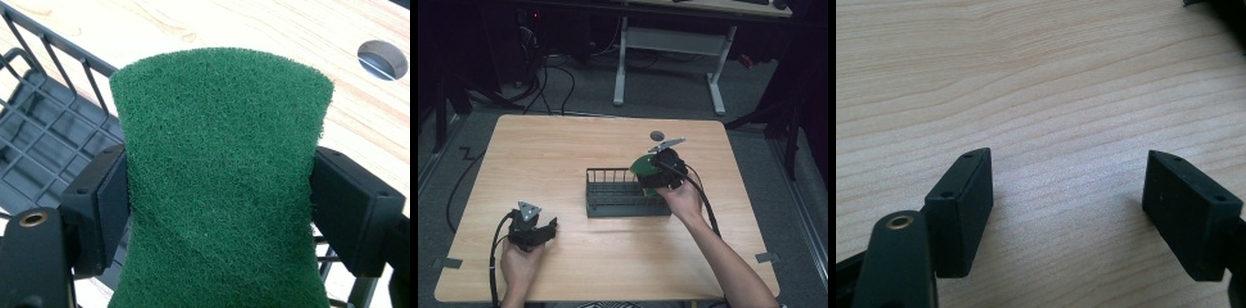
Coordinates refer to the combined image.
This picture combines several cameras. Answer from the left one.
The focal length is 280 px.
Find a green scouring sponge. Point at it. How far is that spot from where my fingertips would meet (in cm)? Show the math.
Where the fingertips would meet: at (217, 170), depth ≈ 11.2 cm
Green scouring sponge: at (222, 178), depth ≈ 7.9 cm
Ahead = object depth - fingertip depth = 7.9 - 11.2 = -3.3 cm
Right of the fingertips ≈ -0.1 cm
Down from the fingertips ≈ 0.1 cm
Total distance = sqrt(ahead^2 + right^2 + down^2) = sqrt((-3.3)^2 + (-0.1)^2 + 0.1^2) = 3.3 cm
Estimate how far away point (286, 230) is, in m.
0.082
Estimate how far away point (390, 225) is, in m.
0.065
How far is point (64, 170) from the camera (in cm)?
17.3
